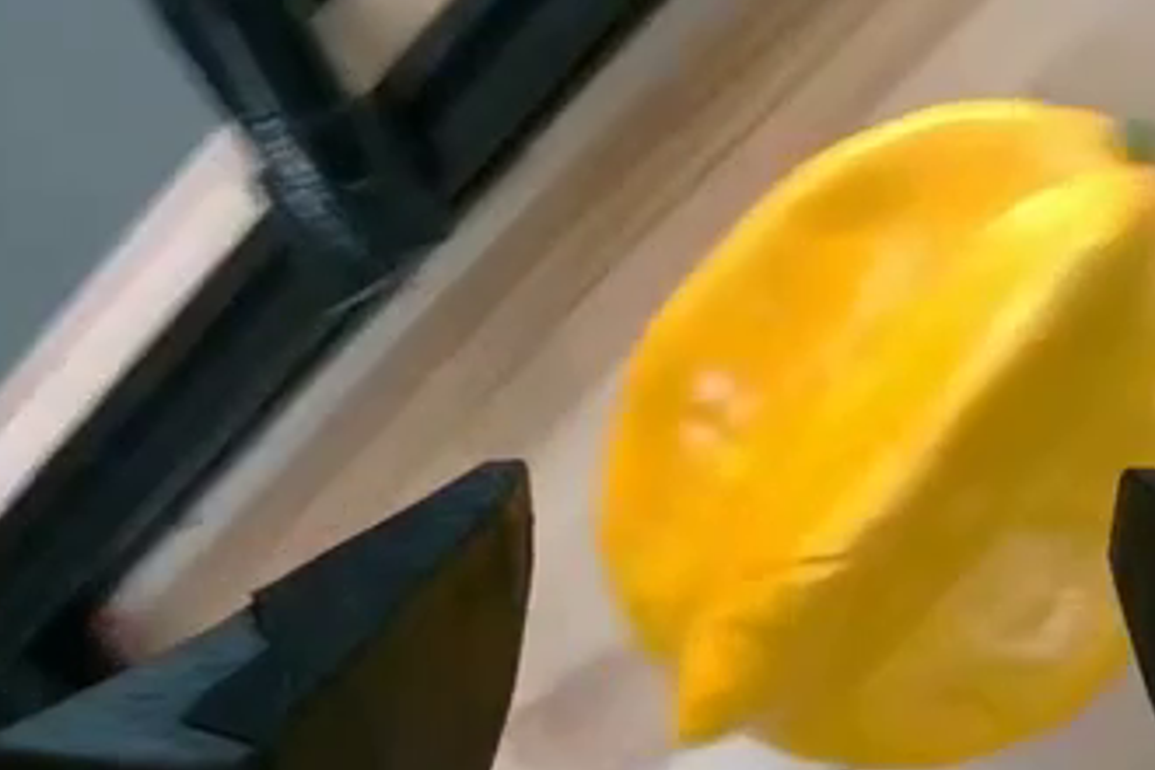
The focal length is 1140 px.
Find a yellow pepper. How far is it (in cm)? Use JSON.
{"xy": [950, 344], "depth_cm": 14.0}
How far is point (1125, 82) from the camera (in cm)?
17.7
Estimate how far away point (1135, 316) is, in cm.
14.1
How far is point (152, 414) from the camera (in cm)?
20.7
